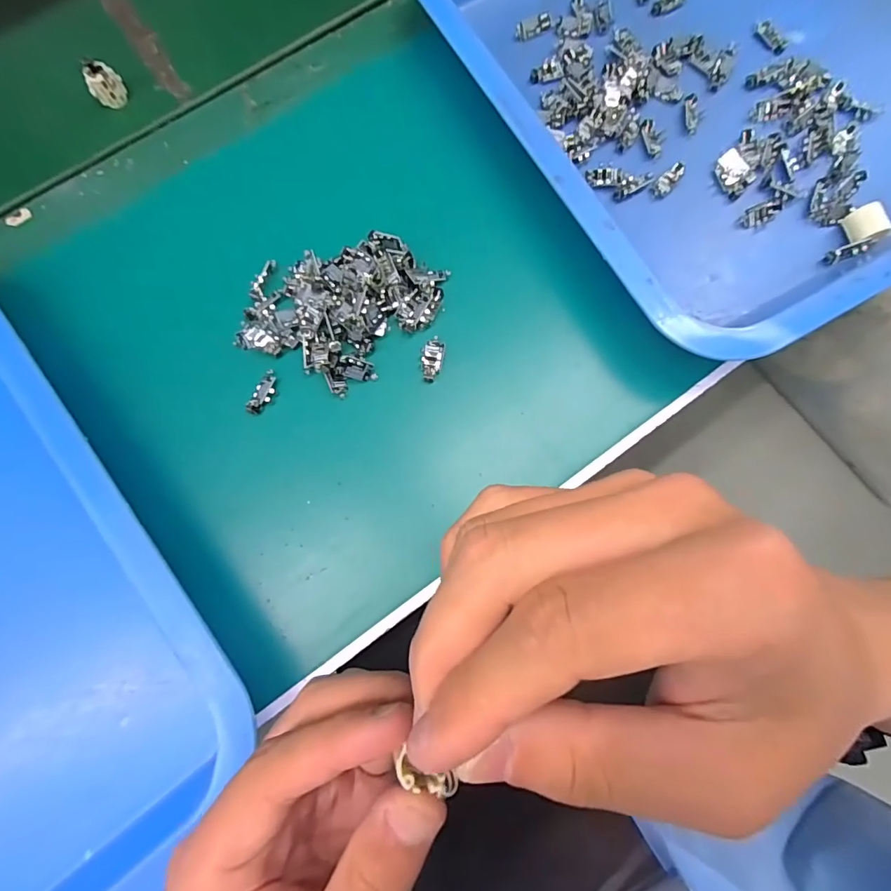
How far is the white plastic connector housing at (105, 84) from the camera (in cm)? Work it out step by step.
Opposite edges: (83, 63), (126, 105)
True size ≈ 4.0 cm
Apparent size = √((126 − 83)² + (105 − 63)²) = 60 px
Focal length ≈ 480 px
Distance = focal length × true size ÷ apparent size = 480 × 4.0 ÷ 60 = 32.0 cm
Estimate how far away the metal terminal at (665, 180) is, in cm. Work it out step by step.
Opposite edges: (682, 162), (653, 197)
True size ≈ 2.8 cm
Apparent size = √((682 − 653)² + (197 − 162)²) = 45 px
Distance = focal length × true size ÷ apparent size = 480 × 2.8 ÷ 45 = 29.9 cm
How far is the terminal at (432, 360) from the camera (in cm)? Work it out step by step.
Opposite edges: (436, 337), (427, 382)
True size ≈ 2.7 cm
Apparent size = √((436 − 427)² + (382 − 337)²) = 46 px
Distance = focal length × true size ÷ apparent size = 480 × 2.7 ÷ 46 = 28.2 cm
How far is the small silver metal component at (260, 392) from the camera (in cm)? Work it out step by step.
Opposite edges: (273, 371), (249, 413)
True size ≈ 2.7 cm
Apparent size = √((273 − 249)² + (413 − 371)²) = 48 px
Distance = focal length × true size ÷ apparent size = 480 × 2.7 ÷ 48 = 27.0 cm
